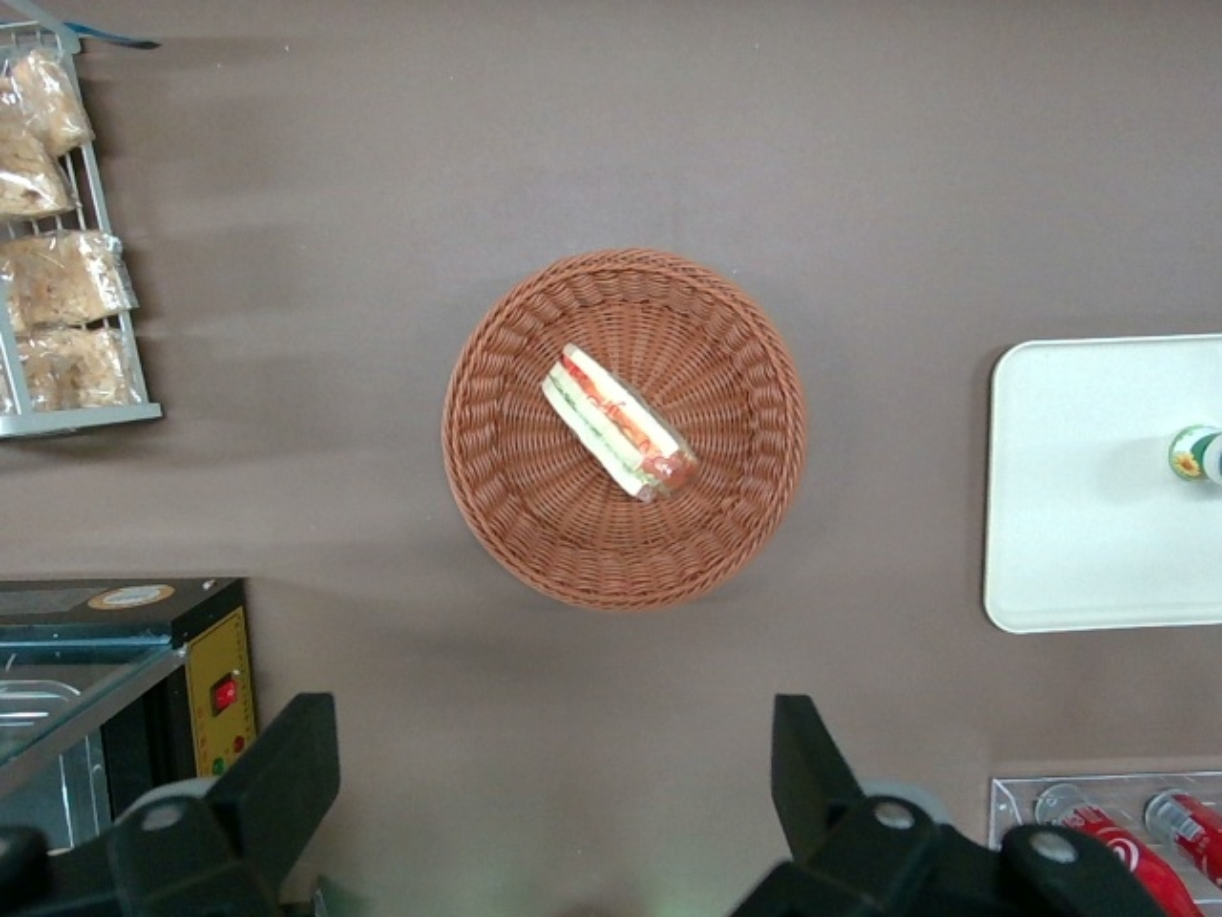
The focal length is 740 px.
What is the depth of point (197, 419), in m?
0.61
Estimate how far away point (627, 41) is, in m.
0.58
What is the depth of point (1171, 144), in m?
0.60
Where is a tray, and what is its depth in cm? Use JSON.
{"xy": [1081, 543], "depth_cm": 64.2}
